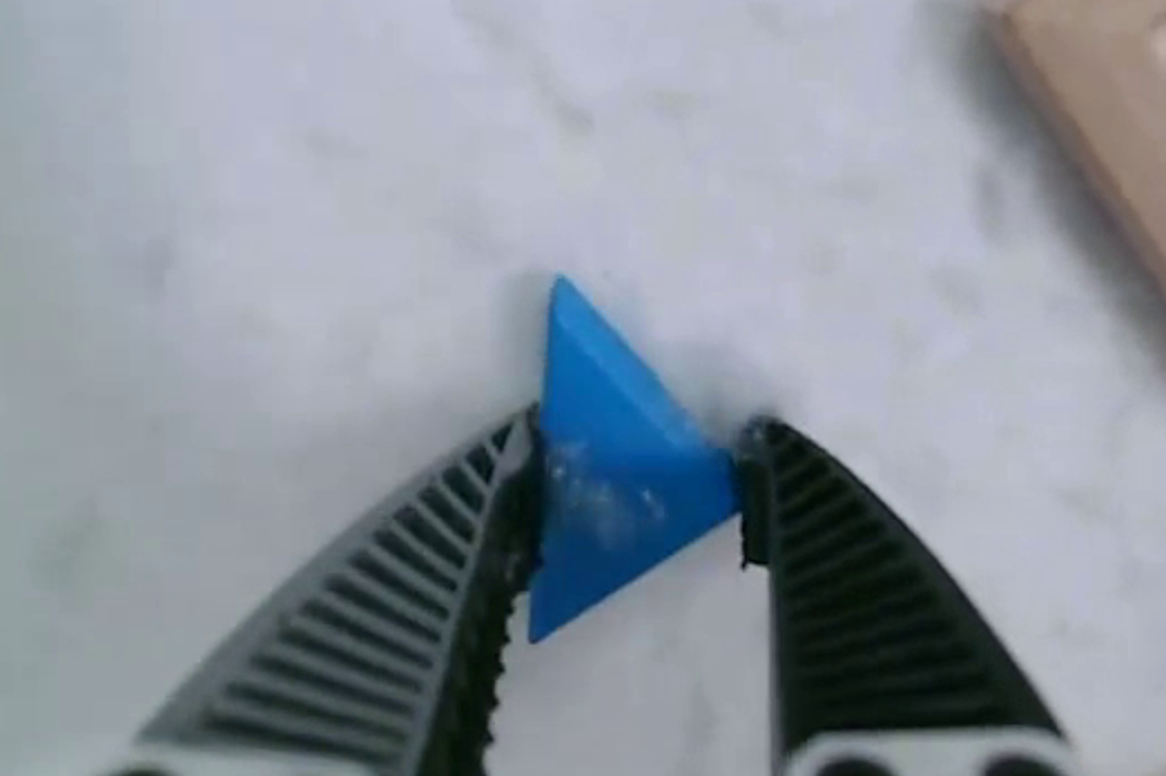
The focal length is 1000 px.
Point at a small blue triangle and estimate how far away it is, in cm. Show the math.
Location: (585, 402)
Endpoints: (544, 459), (733, 467)
Size in the image = sqrt((733 - 544)**2 + (467 - 459)**2) = 189 px
True size ~ 2.1 cm
Depth = focal length * true size / size in the image = 1000 * 2.1 / 189 = 11.1 cm
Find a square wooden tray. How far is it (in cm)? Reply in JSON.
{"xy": [1164, 92], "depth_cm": 10.2}
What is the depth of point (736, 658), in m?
0.134
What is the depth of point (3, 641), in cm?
13.7
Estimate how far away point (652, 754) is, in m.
0.140
